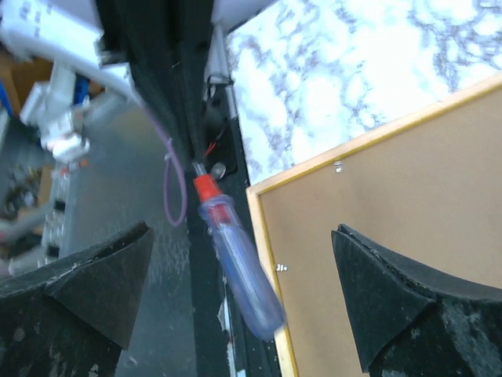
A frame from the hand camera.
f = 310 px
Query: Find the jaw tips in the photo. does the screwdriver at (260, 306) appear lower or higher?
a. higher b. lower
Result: b
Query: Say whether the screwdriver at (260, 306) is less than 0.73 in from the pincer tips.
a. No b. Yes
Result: a
